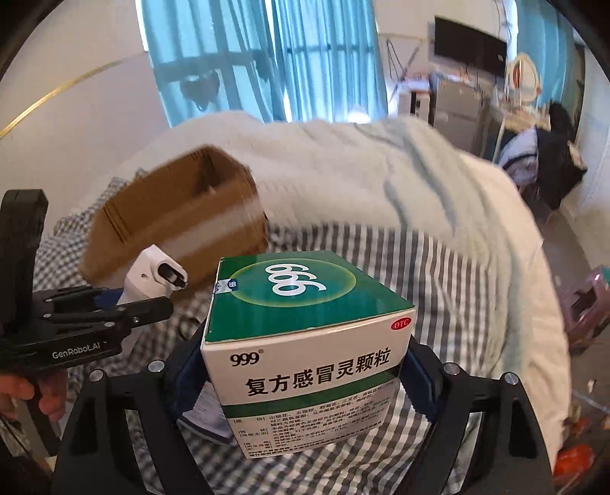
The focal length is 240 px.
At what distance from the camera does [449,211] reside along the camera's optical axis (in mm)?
386

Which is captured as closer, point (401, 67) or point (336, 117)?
point (401, 67)

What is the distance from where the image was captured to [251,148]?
2.172ft

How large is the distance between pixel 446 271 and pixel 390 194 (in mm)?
201

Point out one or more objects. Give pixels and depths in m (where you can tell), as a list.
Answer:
- checked cloth [439,273]: 0.309 m
- purple stool [587,304]
- pale quilt [381,170]: 0.512 m

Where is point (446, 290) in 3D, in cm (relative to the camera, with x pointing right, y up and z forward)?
(20.8, -5.1, 29.8)

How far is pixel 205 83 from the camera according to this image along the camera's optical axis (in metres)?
1.102

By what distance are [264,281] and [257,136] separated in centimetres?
74.0

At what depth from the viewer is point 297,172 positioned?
21.05 inches

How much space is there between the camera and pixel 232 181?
0.282 metres

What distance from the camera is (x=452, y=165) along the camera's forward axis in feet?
1.553

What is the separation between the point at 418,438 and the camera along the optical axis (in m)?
0.179

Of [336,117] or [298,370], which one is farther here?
[336,117]

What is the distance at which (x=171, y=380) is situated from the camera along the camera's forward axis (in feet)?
0.212

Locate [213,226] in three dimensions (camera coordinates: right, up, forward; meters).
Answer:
(-0.120, 0.038, 0.293)

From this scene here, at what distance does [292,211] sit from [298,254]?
29.5cm

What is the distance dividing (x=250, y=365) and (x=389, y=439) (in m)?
0.231

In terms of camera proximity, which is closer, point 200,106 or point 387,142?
point 387,142
